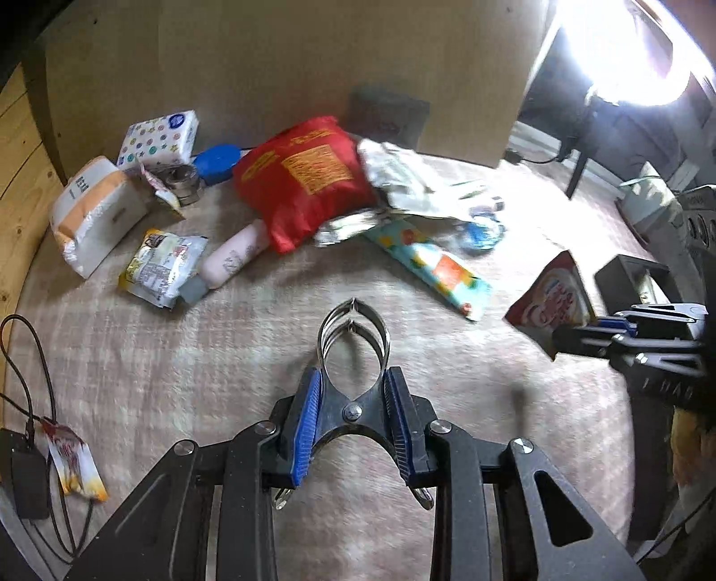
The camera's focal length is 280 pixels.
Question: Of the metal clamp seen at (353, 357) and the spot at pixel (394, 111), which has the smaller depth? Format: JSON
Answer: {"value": "metal clamp seen at (353, 357)"}

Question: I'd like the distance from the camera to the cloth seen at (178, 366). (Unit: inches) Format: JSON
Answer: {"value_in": 5.7}

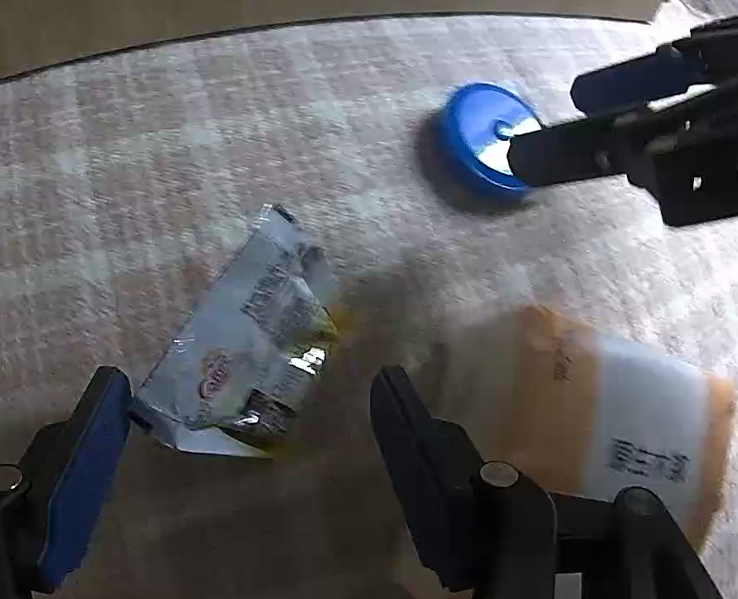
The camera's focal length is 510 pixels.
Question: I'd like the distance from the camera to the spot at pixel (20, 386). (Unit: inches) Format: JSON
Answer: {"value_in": 5.2}

